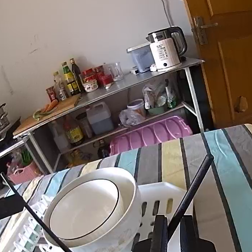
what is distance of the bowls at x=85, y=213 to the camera Around 11.8 inches.
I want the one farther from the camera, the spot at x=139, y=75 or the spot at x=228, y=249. The spot at x=139, y=75 is the more distant one.
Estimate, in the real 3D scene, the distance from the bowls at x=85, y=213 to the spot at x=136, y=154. Straight line: 8.8 inches.
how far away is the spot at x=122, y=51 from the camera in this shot Close to 58.1 inches.
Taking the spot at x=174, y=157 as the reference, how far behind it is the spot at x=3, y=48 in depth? 37.4 inches, approximately.
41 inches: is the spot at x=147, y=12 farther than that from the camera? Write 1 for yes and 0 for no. 1
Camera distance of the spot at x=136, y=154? 19.7 inches.
